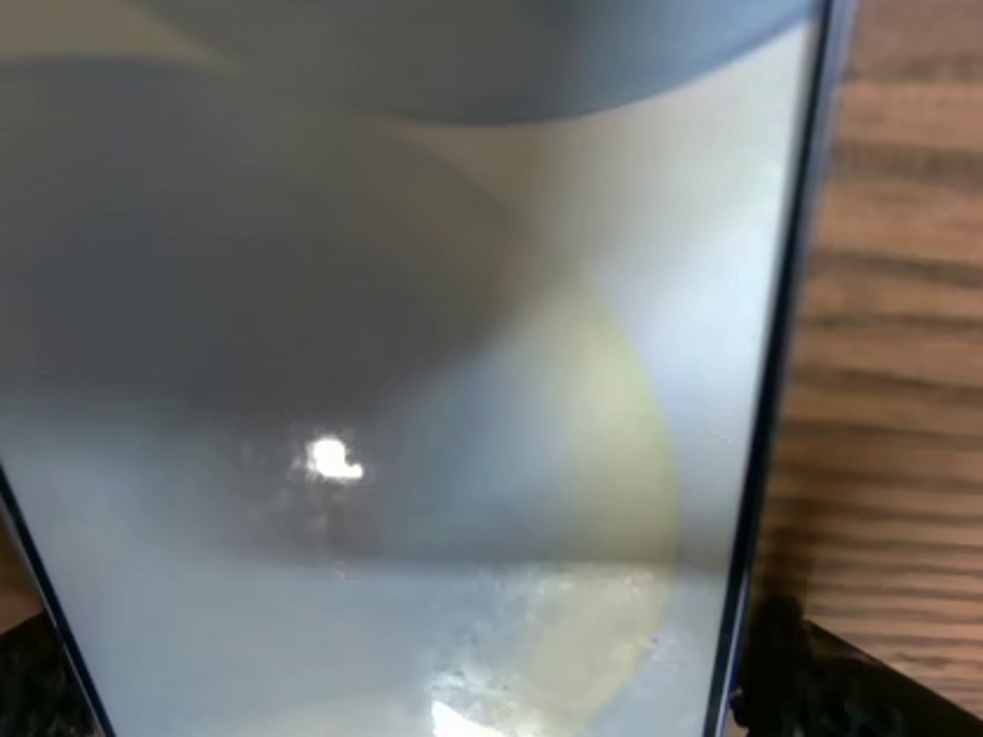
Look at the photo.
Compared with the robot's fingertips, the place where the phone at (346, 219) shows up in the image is higher.
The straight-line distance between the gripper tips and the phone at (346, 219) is 0.06 m.
